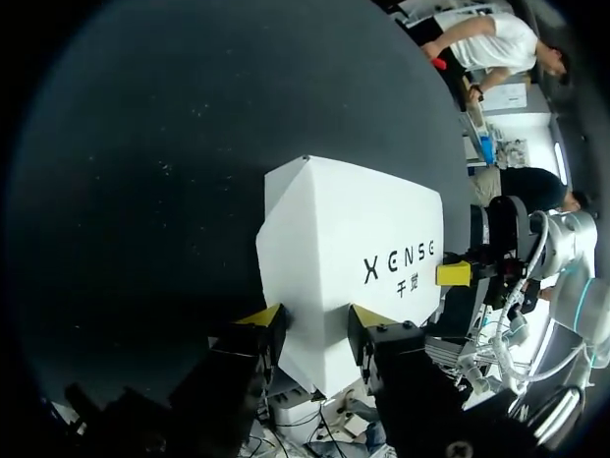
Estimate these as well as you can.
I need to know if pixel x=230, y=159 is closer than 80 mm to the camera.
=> no
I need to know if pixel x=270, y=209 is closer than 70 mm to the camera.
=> no
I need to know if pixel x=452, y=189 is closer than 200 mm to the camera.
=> no
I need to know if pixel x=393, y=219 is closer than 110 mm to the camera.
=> no
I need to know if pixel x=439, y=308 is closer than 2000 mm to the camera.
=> yes
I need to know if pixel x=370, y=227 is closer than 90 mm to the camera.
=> no
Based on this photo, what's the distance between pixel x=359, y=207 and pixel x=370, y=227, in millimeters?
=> I get 16 mm.
